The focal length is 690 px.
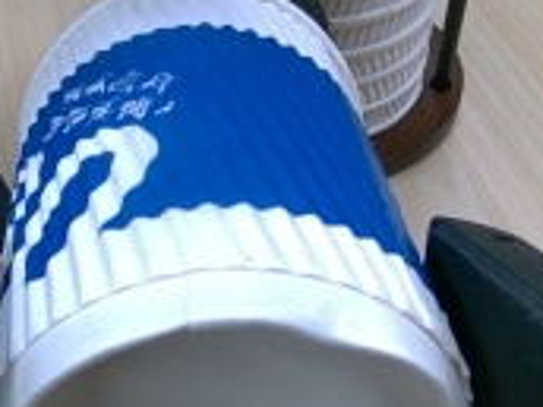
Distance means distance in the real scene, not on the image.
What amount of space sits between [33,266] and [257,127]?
32 millimetres

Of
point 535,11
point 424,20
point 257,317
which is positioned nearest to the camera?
point 257,317

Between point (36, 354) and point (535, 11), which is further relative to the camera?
point (535, 11)

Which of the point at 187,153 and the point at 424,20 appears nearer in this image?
the point at 187,153

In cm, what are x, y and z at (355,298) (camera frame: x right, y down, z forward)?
(0.8, 1.0, 7.1)

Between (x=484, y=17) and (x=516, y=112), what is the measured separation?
59mm

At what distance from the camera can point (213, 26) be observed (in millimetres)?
102

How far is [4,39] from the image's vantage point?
1.176 ft

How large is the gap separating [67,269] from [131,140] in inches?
0.77

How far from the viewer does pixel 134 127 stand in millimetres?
85

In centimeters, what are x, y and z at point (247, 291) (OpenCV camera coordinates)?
(-0.2, 0.9, 6.7)

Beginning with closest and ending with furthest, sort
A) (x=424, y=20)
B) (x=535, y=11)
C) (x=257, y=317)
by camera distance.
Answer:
(x=257, y=317), (x=424, y=20), (x=535, y=11)

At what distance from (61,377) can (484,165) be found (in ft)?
0.824

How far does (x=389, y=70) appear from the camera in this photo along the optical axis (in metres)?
0.262

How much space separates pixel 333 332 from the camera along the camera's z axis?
6.8 centimetres

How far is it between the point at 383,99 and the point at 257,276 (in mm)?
214

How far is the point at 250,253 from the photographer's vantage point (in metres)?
0.070

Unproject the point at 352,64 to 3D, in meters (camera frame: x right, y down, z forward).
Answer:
(0.027, -0.049, 0.253)

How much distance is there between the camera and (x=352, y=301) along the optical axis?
7.1cm

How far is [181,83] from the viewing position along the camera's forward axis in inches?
3.56

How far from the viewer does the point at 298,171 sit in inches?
3.23

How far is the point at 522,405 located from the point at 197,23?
0.217ft
